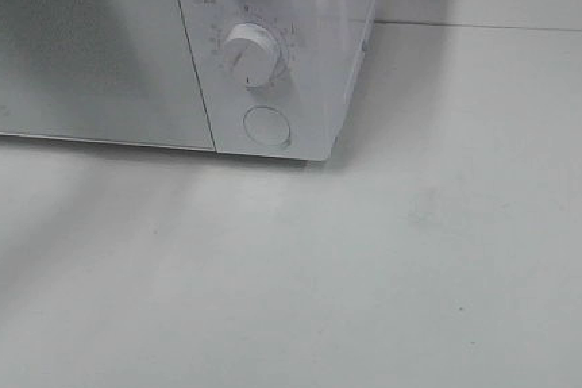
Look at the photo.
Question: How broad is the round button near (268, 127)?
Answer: 3.4 centimeters

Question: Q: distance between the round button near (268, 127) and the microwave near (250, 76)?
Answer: 5.4 centimeters

